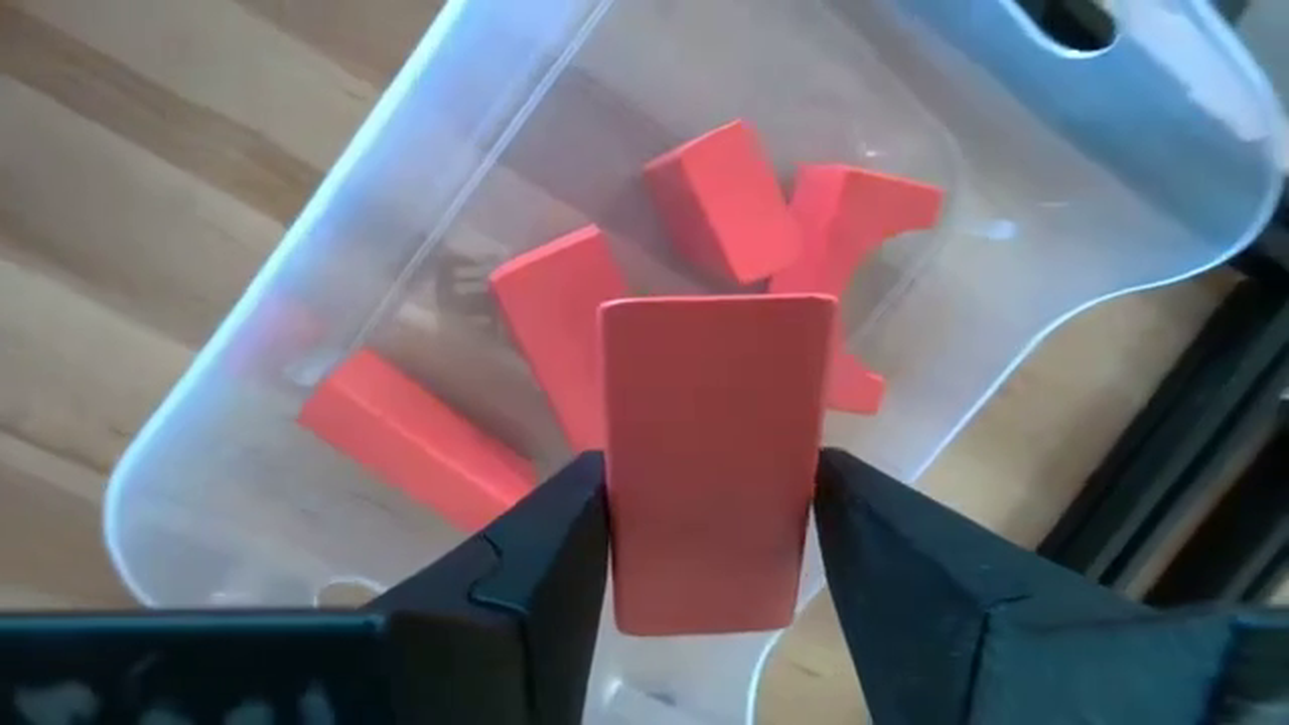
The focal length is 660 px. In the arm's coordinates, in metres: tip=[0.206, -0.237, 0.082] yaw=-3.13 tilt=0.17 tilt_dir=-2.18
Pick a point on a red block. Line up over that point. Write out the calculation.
Red block: at (718, 454)
Spot straight below the gripper: (719, 475)
Gap right in the image ≈ -0.004 m
Gap up in the image ≈ 0.010 m
Image right, in the arm's axes = (cos(yaw), sin(yaw)) = (cos(-3.13), sin(-3.13)) = (-1.000, -0.012)
Image up, in the arm's axes = (-sin(yaw), cos(yaw)) = (0.012, -1.000)
Move = gap right × image right + gap up × image up = -0.004 × (-1.000, -0.012) + 0.010 × (0.012, -1.000) = (0.004, -0.010) m
Goal = tip + move = (0.206, -0.237) + (0.004, -0.010) = (0.210, -0.247) m
Distance to move = √(0.004² + (-0.010)²) = 0.011 m
Already lined up (within 0.02 m)? 0.011 < 0.02, so yes
